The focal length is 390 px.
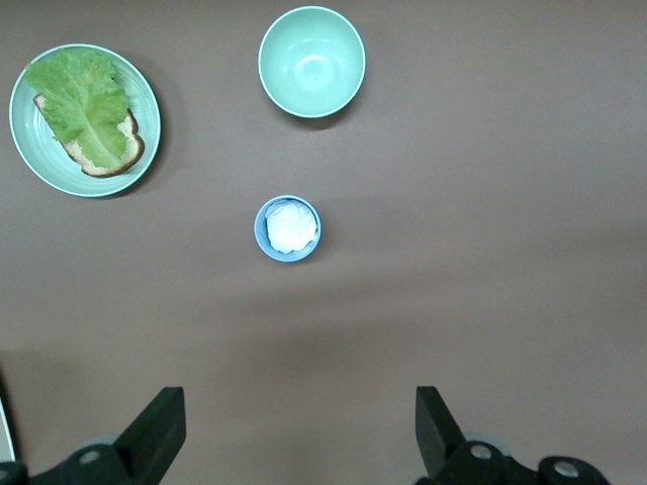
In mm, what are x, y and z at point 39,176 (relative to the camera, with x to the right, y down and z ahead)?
(-391, -96, 530)

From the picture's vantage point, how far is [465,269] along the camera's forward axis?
1.886 feet

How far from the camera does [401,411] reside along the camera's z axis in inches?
23.61

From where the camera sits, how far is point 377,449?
0.607 meters

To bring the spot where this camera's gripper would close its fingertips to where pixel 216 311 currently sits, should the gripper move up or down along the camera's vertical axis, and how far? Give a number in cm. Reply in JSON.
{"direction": "down", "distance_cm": 3.4}

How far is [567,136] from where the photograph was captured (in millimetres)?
554

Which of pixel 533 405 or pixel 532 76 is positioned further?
pixel 533 405

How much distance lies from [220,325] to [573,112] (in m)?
0.594

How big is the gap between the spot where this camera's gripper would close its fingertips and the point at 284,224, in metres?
0.376

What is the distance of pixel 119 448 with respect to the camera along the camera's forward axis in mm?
113

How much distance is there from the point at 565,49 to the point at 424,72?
19.9 cm

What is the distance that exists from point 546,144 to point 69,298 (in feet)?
2.391

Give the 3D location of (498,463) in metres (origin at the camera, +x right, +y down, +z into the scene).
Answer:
(0.044, 0.055, 0.099)

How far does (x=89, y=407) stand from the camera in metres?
0.594

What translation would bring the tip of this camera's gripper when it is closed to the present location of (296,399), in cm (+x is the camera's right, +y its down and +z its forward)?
(-3.5, 17.1, 43.2)

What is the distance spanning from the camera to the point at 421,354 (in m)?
0.589

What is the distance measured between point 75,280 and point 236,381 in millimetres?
280

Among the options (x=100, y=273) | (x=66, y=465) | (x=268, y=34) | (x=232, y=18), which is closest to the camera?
(x=66, y=465)

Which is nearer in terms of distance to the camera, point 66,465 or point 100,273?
point 66,465

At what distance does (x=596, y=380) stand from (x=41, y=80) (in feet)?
2.936

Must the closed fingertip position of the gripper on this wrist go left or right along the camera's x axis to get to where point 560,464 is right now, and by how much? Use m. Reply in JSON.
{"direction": "right", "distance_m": 0.068}

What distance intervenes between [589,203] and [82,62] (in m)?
0.728

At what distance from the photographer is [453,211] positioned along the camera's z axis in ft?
1.853

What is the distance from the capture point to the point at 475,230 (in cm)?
56.8

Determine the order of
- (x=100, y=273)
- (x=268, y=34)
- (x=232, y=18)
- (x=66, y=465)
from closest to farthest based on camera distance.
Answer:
(x=66, y=465), (x=268, y=34), (x=232, y=18), (x=100, y=273)

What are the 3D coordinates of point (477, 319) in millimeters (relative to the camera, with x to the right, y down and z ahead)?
(226, 109, 584)

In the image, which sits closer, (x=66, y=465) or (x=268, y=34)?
(x=66, y=465)
